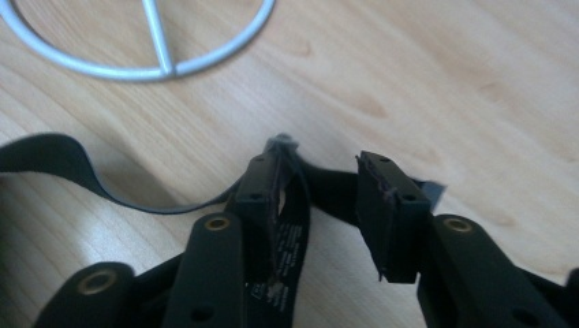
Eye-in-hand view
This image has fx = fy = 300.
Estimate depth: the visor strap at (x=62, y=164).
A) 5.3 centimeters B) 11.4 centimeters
B)
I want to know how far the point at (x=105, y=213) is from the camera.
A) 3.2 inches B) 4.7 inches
B)
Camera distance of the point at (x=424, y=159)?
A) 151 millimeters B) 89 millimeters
A)
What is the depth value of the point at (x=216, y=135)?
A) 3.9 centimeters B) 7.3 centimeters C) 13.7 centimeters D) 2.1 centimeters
C)
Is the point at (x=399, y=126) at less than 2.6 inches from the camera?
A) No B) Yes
A)
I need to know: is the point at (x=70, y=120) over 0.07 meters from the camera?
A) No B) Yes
B)
